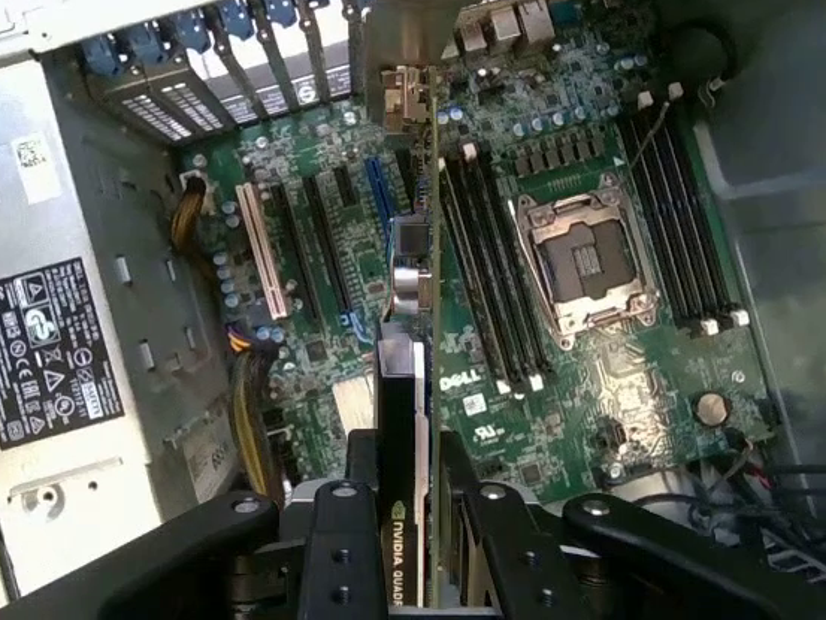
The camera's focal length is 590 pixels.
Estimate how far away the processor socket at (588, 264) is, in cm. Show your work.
True size ≈ 8.3 cm
Endpoints: (569, 198), (606, 324)
Size in pixels = √((606 - 569)² + (324 - 198)²) = 131 px
Distance from the camera = focal length · true size / size in pixels = 590 · 8.3 / 131 = 37.4 cm
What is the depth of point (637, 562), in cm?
10.0
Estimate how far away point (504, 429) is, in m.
0.38
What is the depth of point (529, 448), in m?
0.38
